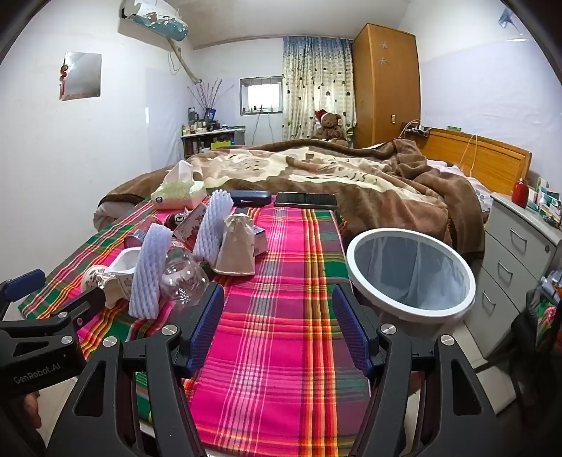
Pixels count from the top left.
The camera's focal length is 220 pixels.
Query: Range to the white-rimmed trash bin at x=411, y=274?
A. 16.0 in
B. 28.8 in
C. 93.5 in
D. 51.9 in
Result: A
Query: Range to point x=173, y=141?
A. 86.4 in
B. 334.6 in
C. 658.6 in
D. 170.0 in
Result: A
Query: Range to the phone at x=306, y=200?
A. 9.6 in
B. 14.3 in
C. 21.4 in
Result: C
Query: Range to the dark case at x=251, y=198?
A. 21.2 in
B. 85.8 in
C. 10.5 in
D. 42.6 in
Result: A
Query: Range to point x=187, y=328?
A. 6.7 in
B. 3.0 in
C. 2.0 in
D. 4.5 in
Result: B
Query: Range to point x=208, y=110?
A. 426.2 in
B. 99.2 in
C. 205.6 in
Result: B
